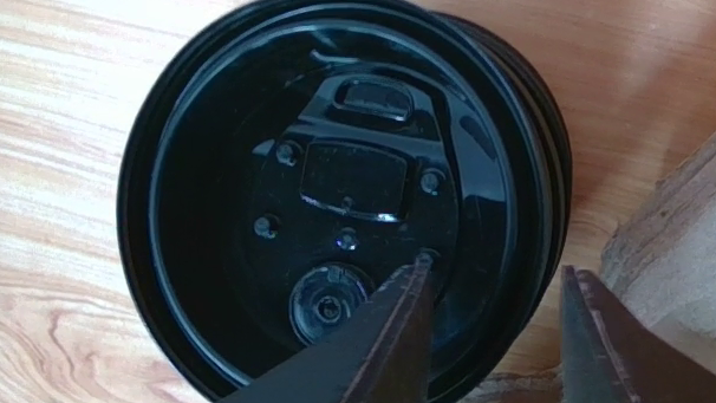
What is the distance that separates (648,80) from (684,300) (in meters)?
0.084

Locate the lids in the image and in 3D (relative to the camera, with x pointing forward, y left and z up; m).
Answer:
(396,183), at (0.160, -0.009, 0.004)

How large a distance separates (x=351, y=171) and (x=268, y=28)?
3.3cm

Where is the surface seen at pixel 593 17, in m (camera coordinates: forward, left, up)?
(0.215, -0.069, 0.054)

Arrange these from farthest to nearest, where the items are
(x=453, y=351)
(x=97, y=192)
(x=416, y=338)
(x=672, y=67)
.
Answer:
(x=97, y=192)
(x=672, y=67)
(x=453, y=351)
(x=416, y=338)

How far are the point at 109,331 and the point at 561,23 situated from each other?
7.63 inches

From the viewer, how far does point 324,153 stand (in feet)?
0.543

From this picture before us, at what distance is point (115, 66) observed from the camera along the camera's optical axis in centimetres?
26.6

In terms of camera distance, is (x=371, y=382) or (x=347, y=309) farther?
(x=347, y=309)

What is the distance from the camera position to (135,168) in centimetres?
16.3

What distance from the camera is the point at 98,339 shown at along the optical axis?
29.7cm

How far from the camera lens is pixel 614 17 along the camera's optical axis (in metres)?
0.213

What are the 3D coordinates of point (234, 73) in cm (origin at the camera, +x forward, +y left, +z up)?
(16.1, 2.4, 2.6)

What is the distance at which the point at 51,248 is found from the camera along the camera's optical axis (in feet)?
0.960

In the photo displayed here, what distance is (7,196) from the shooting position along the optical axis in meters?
0.292

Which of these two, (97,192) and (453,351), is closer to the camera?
(453,351)

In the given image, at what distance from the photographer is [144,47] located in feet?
0.857

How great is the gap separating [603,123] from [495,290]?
9.9cm
